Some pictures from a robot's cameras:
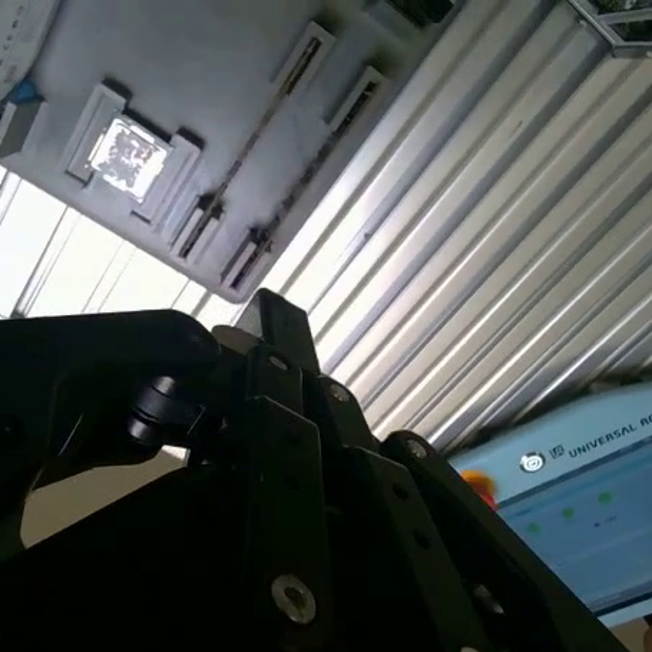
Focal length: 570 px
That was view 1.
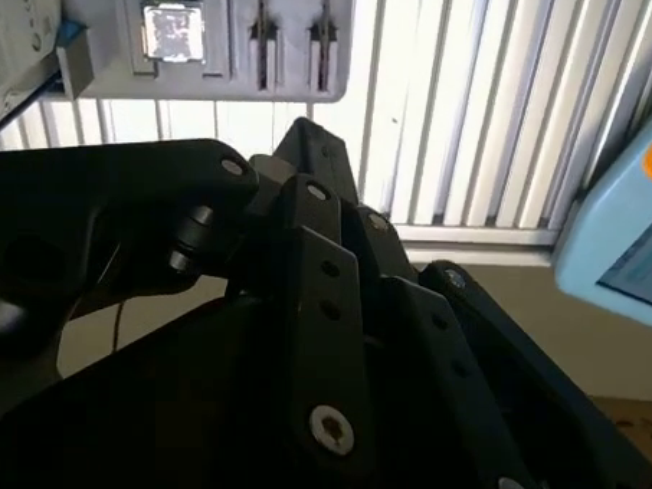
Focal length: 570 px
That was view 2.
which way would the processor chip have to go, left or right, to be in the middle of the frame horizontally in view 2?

Right.

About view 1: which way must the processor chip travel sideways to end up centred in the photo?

Right.

